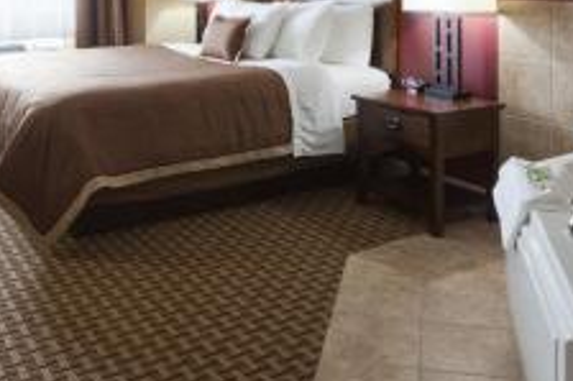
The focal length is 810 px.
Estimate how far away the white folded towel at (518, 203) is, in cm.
267.8
